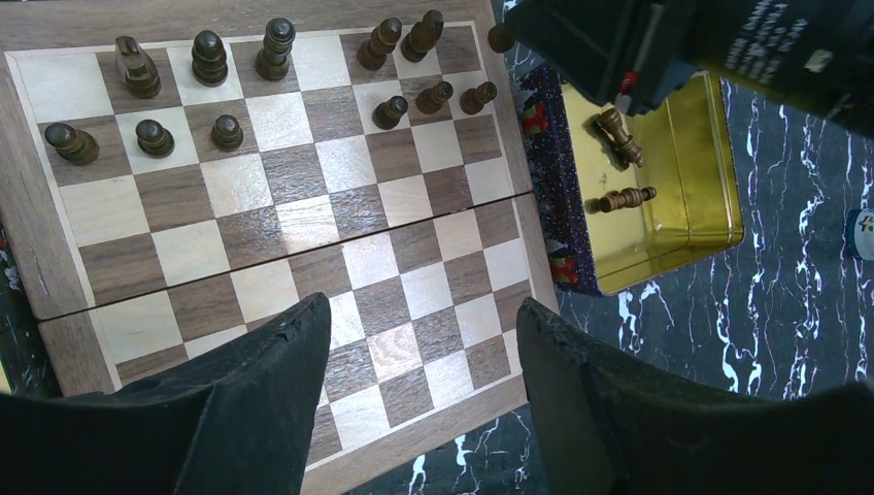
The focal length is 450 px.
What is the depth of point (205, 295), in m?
0.23
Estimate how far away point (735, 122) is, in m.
0.45
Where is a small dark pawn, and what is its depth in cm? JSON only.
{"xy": [74, 143], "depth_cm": 19.0}
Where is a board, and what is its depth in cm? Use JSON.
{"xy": [177, 219], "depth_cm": 22.6}
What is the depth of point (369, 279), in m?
0.27
